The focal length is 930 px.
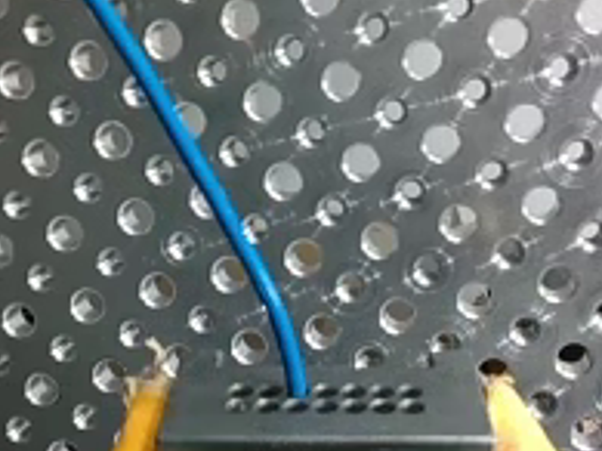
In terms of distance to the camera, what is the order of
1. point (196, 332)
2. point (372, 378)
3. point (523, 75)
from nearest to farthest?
point (372, 378) < point (523, 75) < point (196, 332)

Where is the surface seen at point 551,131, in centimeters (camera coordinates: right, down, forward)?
(5.9, -2.2, 22.1)

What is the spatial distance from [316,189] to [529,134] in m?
0.05

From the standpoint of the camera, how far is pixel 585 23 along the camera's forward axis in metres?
0.22

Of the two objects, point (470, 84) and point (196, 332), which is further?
point (196, 332)

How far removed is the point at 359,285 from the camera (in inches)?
9.29

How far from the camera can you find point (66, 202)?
0.24m

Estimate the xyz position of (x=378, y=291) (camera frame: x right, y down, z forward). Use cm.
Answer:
(2.0, 1.7, 23.5)

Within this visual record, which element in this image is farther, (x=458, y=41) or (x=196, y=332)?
(x=196, y=332)

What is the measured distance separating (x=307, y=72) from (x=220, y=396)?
12.4 centimetres

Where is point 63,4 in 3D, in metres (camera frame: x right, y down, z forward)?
(-0.058, -0.054, 0.233)

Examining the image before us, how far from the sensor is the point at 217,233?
23.8cm

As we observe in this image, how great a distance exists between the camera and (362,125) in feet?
0.75

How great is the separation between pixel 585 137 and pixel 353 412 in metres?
0.13

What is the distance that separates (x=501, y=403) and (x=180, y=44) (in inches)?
5.44

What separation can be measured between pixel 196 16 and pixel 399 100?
53 millimetres

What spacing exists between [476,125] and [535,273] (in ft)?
0.13

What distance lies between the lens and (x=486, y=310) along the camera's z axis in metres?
0.23

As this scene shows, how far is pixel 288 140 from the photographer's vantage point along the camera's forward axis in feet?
0.76

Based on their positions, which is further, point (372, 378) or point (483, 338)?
point (483, 338)

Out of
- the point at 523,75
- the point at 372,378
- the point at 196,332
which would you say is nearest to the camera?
the point at 372,378

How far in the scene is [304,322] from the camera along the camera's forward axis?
9.42 inches

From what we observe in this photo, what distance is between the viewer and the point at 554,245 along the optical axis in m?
0.23
